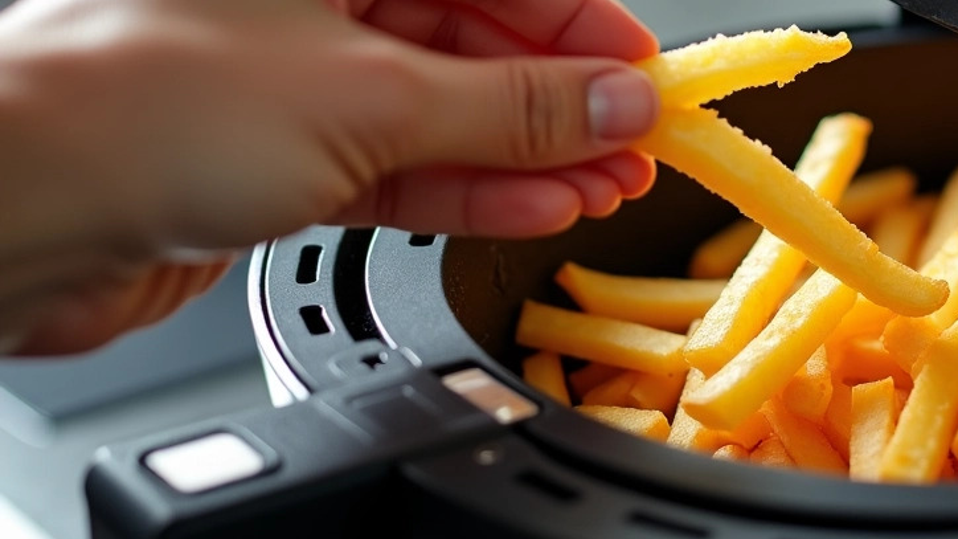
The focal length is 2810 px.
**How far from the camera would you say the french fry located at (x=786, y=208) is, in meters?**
0.615

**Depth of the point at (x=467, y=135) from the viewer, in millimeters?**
583

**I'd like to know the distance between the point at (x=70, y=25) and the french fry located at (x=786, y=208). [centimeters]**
15.8

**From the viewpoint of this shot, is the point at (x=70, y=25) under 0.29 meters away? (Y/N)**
N

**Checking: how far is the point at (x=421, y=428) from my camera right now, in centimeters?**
57.2

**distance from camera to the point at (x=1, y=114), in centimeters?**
53.7

